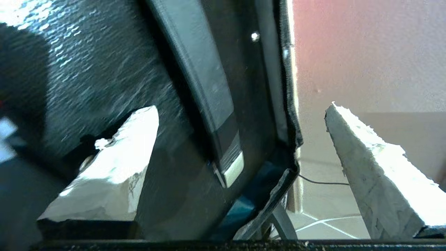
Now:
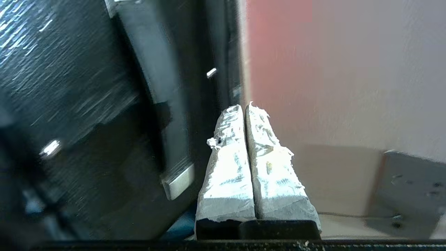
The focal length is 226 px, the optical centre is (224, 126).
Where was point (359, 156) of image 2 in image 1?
[435, 123]
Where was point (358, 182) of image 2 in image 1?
[430, 153]
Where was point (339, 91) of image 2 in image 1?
[414, 45]
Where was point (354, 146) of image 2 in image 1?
[429, 112]
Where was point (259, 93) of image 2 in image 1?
[308, 57]
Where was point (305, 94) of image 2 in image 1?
[366, 54]
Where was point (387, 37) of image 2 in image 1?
out of view
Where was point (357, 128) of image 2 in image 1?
[436, 89]
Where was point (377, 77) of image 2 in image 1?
out of view
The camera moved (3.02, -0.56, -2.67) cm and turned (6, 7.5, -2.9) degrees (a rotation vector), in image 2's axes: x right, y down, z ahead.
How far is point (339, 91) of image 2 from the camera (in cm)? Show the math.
In image 1: (414, 45)
Lens distortion: small
Without the rotation = (414, 45) rotated by (-6, -7.5, 2.9) degrees = (367, 85)
Shift in x = 367 - 339 = 28 px
Pixels from centre = 367 - 224 = 143 px
Depth = (focal length · move right - pixels from centre · move ahead) / shift = (226 · 3.02 - 143 · (-2.67)) / 28 = (682.52 - (-381.81)) / 28 = 1064.33 / 28 = 38.0 cm
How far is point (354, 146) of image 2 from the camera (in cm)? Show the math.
In image 1: (429, 112)
Lens distortion: small
Without the rotation = (429, 112) rotated by (-6, -7.5, 2.9) degrees = (381, 145)
Shift in x = 381 - 354 = 27 px
Pixels from centre = 381 - 224 = 157 px
Depth = (focal length · move right - pixels from centre · move ahead) / shift = (226 · 3.02 - 157 · (-2.67)) / 27 = (682.52 - (-419.19)) / 27 = 1101.71 / 27 = 40.8 cm
